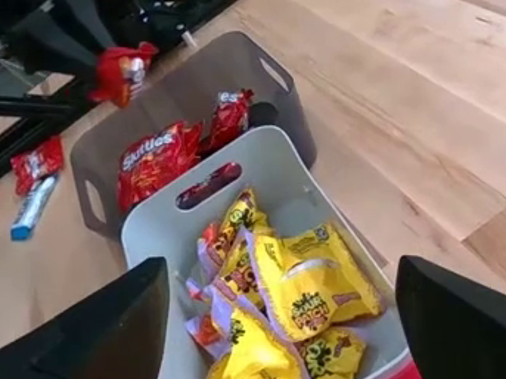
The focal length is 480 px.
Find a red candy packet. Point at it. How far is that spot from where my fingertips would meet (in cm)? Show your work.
Where the fingertips would meet: at (290, 275), depth ≈ 10.9 cm
Red candy packet: at (36, 164), depth ≈ 61.1 cm
Ahead = object depth - fingertip depth = 61.1 - 10.9 = 50.2 cm
Right of the fingertips ≈ -27.7 cm
Down from the fingertips ≈ -5.7 cm
Distance = √(ahead² + right² + down²) = √(50.2² + (-27.7)² + (-5.7)²) = 57.6 cm
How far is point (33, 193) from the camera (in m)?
0.569
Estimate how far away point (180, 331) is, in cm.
32.7
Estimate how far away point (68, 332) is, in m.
0.069
